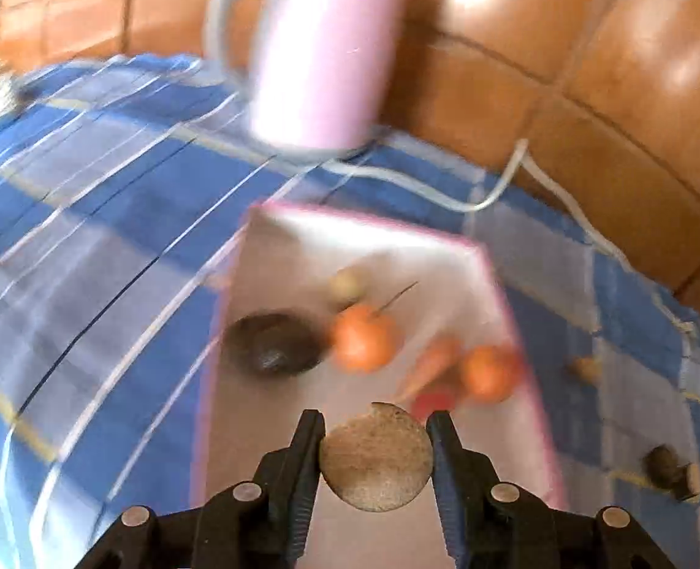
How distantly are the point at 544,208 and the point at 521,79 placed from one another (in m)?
0.19

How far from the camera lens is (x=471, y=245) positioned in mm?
304

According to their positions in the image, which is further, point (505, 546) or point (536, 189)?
point (536, 189)

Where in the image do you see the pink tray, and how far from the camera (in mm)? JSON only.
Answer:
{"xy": [376, 234], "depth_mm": 294}

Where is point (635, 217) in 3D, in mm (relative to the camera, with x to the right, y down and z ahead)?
(435, -116, 452)

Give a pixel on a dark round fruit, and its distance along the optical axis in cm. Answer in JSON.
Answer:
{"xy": [271, 344], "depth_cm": 19.4}

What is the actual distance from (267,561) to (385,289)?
0.767 feet

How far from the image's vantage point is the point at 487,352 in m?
0.22

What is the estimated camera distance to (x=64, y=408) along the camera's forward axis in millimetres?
160

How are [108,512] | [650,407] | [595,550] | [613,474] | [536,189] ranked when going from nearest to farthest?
[595,550]
[108,512]
[613,474]
[650,407]
[536,189]

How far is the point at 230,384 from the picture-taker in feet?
0.66

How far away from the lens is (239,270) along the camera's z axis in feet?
0.79

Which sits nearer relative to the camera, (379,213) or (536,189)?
(379,213)

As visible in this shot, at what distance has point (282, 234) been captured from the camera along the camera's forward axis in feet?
0.93

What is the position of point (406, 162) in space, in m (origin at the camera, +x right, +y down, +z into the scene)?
(0.067, -0.149, 0.438)

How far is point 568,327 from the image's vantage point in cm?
32.8

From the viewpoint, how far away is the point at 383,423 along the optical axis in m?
0.10

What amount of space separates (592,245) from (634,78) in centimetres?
25.2

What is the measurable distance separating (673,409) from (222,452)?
46.1 centimetres

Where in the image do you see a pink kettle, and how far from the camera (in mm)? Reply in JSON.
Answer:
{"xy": [325, 43], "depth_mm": 298}
